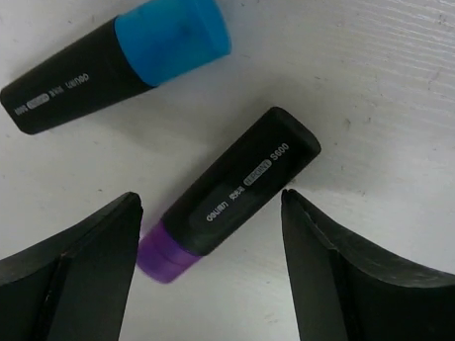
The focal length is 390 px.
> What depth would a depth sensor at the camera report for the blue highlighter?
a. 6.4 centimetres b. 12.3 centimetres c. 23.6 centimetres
b
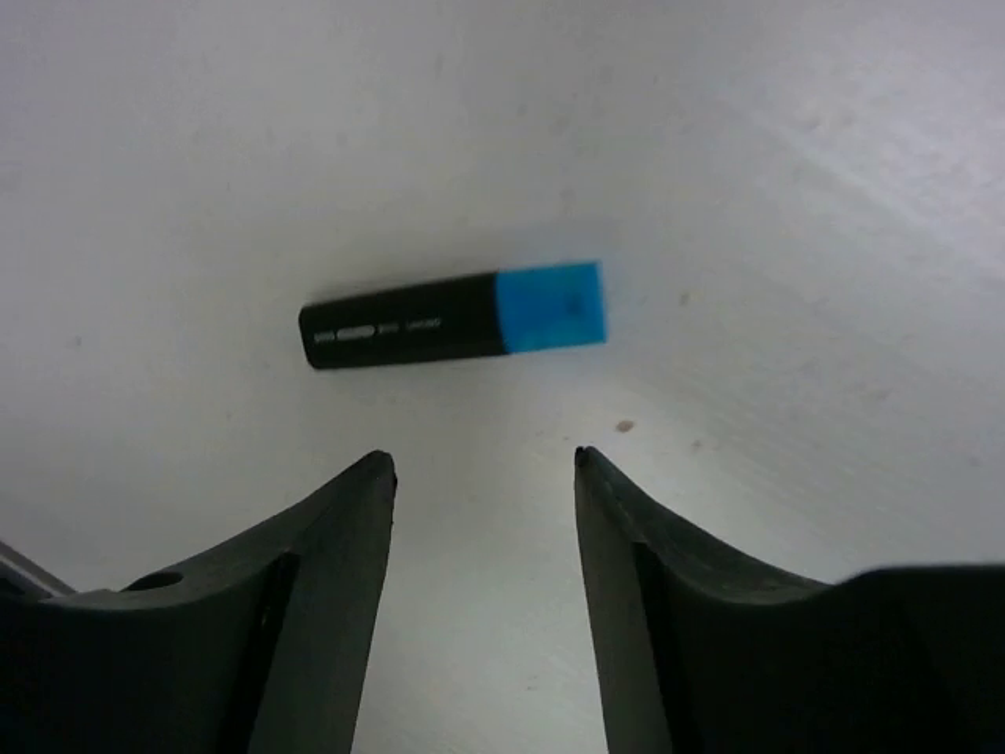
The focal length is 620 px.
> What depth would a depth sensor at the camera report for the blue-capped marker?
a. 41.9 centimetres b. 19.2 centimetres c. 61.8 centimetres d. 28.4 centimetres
b
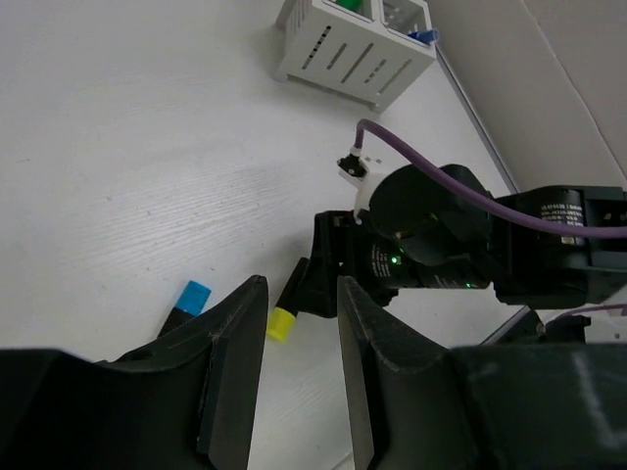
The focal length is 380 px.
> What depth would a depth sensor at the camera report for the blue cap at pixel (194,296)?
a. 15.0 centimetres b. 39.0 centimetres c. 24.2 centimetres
b
